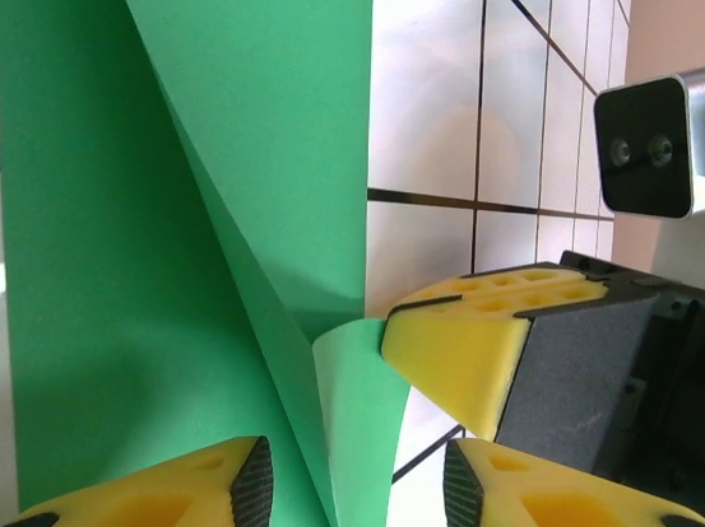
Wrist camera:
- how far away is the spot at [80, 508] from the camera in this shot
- around 6.5 centimetres
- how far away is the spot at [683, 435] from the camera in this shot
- around 13.5 centimetres
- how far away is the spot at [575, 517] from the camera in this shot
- around 7.0 centimetres
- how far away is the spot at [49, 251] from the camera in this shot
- around 8.0 centimetres
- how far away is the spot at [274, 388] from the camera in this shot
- around 12.5 centimetres
